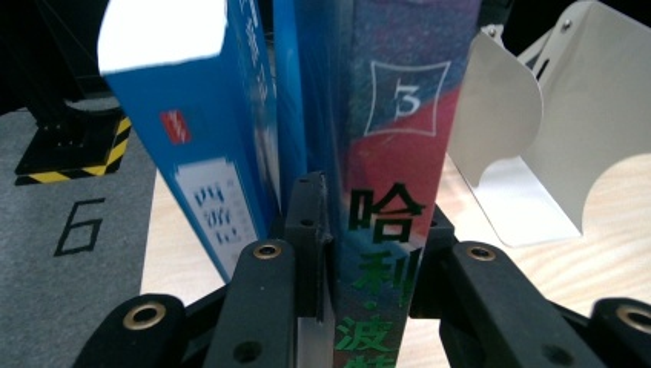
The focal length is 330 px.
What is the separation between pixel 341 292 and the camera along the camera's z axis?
72 mm

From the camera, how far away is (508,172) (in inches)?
15.20

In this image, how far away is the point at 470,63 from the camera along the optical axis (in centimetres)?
30.9

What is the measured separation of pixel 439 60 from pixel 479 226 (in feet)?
1.077

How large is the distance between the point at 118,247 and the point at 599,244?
1.140 metres

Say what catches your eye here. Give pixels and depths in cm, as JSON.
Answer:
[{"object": "white metal bookend", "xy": [538, 154], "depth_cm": 37.2}, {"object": "light wooden table", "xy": [614, 261], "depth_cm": 31.4}, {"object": "blue book", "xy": [208, 146], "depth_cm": 10.1}, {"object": "upright book", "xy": [399, 154], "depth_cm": 5.5}]

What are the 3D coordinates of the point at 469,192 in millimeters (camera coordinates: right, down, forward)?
(159, 9, 366)

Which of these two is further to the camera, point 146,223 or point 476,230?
point 146,223

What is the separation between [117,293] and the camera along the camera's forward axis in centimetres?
91.9

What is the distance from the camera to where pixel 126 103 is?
0.085m

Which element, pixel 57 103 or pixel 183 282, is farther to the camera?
pixel 57 103

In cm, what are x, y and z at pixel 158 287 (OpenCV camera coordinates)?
(-14.6, 9.1, 29.1)

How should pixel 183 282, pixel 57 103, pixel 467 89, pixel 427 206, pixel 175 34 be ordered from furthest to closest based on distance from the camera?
pixel 57 103
pixel 467 89
pixel 183 282
pixel 175 34
pixel 427 206

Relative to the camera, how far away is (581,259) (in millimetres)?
314

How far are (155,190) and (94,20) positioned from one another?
1.259 m

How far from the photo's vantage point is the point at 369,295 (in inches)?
2.84

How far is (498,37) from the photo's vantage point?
11.76 inches

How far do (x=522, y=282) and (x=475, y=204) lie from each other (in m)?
0.317
